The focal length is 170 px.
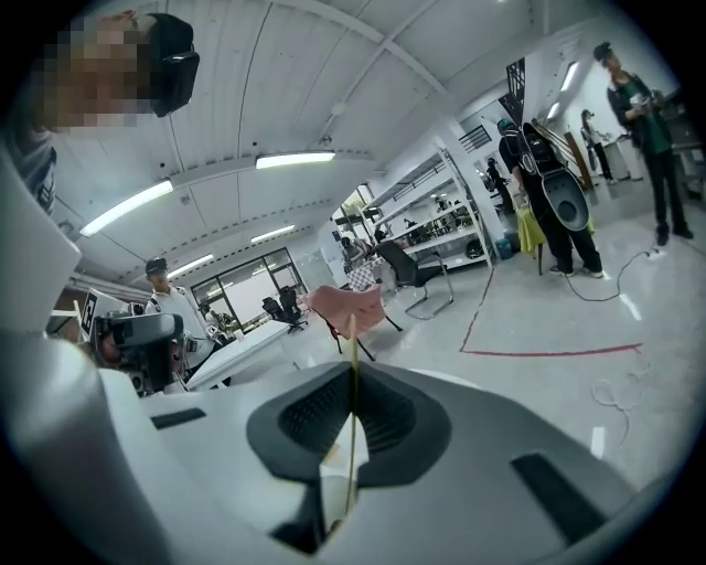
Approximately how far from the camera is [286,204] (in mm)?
3457

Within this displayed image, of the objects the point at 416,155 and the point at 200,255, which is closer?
the point at 200,255

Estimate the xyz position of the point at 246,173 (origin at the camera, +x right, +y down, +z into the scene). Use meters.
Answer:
(-1.581, -1.549, 1.961)

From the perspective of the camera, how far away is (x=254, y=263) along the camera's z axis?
178.17 inches

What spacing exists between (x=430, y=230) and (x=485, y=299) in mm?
3845

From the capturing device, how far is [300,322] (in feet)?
12.910

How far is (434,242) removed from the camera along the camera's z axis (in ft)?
8.097

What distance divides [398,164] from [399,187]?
4914 mm

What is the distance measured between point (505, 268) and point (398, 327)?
1.566m

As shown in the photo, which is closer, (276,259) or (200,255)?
(200,255)

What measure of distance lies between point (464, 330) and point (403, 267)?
87.3 cm

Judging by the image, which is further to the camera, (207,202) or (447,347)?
(207,202)

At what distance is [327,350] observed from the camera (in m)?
2.210

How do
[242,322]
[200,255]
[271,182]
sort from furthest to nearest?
1. [242,322]
2. [200,255]
3. [271,182]

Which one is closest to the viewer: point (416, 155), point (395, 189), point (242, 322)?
point (395, 189)

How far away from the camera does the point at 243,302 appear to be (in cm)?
438.8

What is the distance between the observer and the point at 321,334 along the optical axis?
291.3 cm

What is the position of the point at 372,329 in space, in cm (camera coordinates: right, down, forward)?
(23.1, 64.7, 209.4)

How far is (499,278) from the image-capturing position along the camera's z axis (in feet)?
5.176

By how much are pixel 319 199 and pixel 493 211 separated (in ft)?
12.296

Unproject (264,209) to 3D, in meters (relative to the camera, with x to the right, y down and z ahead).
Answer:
(-1.914, -1.491, 3.148)

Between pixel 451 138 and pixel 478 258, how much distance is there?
6.262ft

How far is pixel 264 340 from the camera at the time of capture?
0.728 metres
